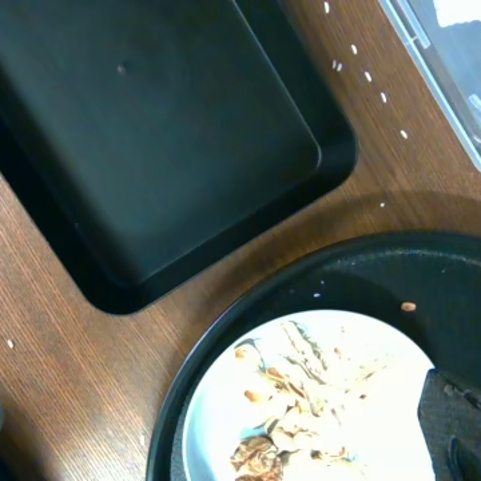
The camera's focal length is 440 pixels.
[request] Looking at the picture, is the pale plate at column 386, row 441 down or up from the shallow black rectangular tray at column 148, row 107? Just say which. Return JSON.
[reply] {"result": "down"}
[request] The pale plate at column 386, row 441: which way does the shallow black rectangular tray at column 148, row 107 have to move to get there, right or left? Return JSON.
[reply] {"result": "right"}
